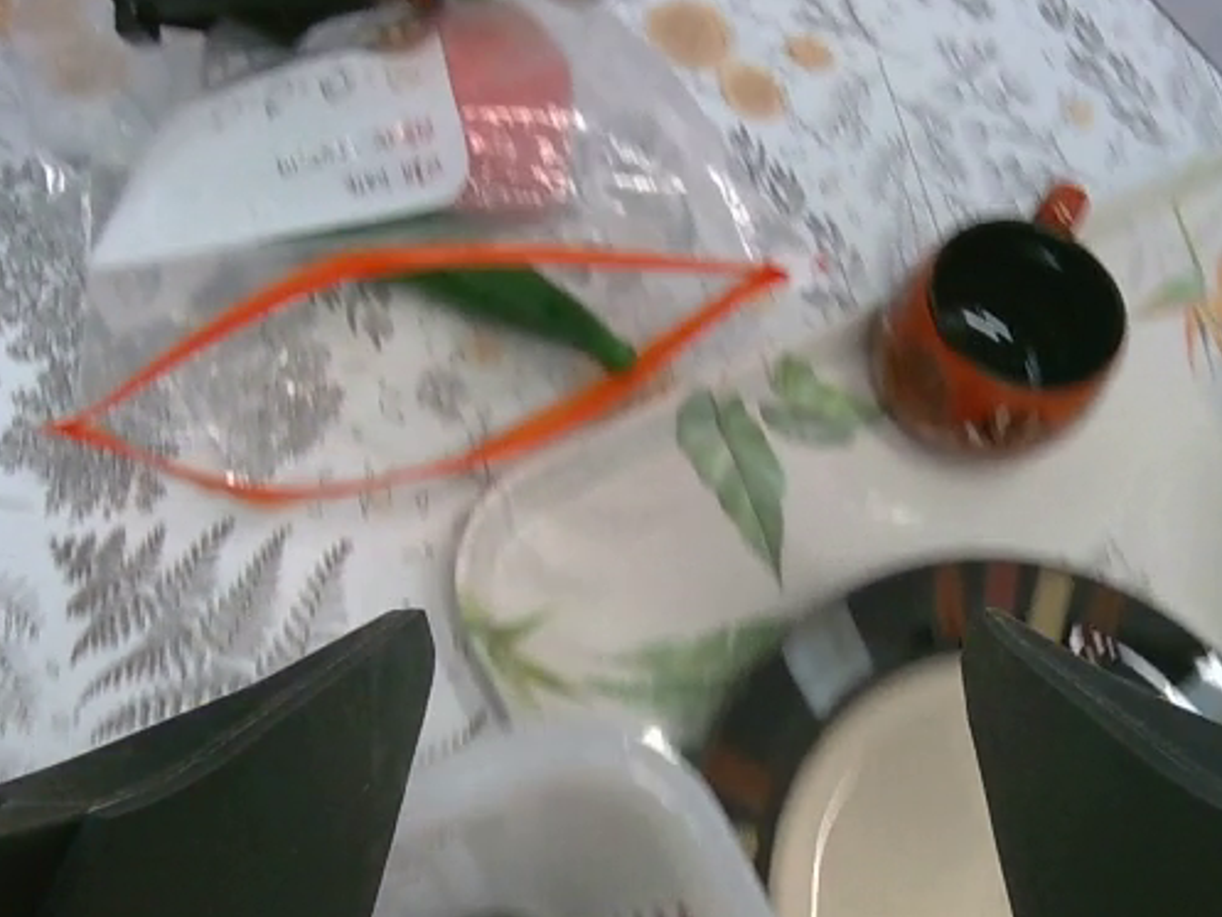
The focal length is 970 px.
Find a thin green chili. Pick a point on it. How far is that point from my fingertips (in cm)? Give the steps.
Where the fingertips would meet: at (692, 634), depth ~ 14.9 cm
Thin green chili: at (520, 303), depth ~ 34.1 cm
Forward = object depth - fingertip depth = 34.1 - 14.9 = 19.2 cm
Right of the fingertips ~ -6.3 cm
Down from the fingertips ~ -9.2 cm
Straight-line distance = sqrt(forward**2 + right**2 + down**2) = sqrt(19.2**2 + (-6.3)**2 + (-9.2)**2) = 22.2 cm
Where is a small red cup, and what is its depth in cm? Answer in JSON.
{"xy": [997, 340], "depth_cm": 36.6}
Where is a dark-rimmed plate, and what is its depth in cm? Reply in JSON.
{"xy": [898, 844], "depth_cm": 30.0}
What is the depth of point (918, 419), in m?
0.345
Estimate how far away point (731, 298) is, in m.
0.375
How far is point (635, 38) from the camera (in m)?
0.418
